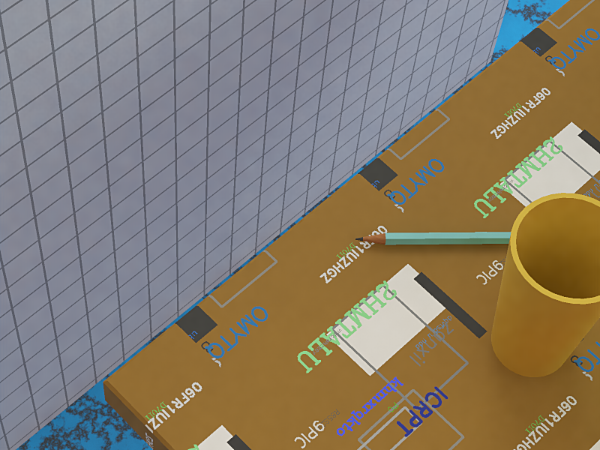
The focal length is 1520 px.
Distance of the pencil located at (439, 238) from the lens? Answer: 90.7 cm.
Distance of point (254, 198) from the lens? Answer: 169.3 cm.
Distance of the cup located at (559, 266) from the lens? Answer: 85.3 cm.
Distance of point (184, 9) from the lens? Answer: 127.8 cm.
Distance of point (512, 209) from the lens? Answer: 92.9 cm.
